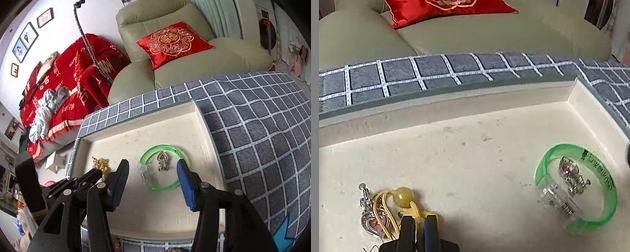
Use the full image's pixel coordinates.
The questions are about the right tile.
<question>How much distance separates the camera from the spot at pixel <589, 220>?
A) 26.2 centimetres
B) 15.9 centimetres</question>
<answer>B</answer>
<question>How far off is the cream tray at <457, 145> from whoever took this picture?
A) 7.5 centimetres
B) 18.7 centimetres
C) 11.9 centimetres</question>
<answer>B</answer>
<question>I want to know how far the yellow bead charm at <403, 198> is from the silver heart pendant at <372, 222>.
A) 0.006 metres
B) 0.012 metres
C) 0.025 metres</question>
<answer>C</answer>
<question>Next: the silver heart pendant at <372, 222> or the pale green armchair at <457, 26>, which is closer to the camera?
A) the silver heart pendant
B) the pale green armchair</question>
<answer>A</answer>
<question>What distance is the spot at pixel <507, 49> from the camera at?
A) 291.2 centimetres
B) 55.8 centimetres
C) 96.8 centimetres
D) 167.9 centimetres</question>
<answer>B</answer>
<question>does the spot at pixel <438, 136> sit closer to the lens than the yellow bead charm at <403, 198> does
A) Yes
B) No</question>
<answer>B</answer>
